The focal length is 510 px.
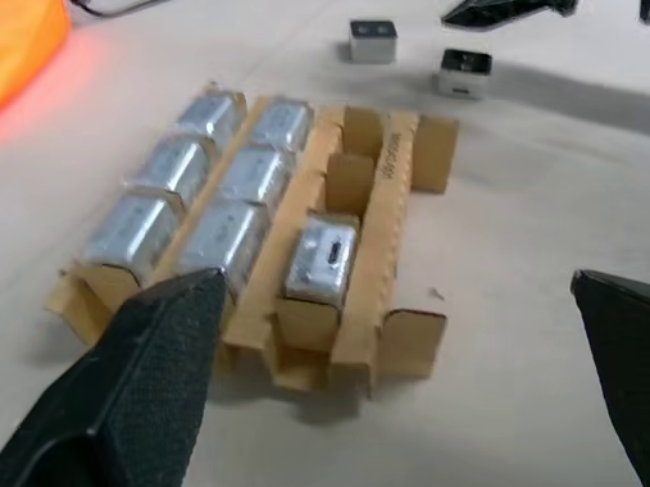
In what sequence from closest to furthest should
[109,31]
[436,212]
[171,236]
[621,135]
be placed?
1. [171,236]
2. [436,212]
3. [621,135]
4. [109,31]

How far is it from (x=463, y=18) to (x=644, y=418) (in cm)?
26.9

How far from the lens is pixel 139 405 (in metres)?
0.065

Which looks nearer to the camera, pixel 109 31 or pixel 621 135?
pixel 621 135

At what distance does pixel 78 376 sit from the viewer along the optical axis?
0.213ft

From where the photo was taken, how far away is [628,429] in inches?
3.07

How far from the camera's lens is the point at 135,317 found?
0.075 meters

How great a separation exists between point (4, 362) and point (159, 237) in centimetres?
9.1

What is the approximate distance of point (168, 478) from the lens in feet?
0.238

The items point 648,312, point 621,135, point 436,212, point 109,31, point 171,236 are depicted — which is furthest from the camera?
point 109,31

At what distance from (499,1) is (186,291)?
0.270 metres

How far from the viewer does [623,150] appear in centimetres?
35.0

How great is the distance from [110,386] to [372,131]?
0.875 feet

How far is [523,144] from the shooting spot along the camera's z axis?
0.356 metres

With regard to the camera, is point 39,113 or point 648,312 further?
point 39,113

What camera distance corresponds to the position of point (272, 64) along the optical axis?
43.6 centimetres

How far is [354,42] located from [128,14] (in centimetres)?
23.9

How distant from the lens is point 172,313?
0.077 meters

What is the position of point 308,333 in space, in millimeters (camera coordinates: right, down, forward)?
(-7, 39, 222)

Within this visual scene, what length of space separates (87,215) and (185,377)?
25.5 centimetres

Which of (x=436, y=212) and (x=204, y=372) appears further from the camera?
(x=436, y=212)

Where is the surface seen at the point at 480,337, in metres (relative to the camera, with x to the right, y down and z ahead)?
(0.076, 0.046, 0.243)

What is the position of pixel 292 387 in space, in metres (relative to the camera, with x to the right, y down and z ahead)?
(-0.014, 0.064, 0.224)
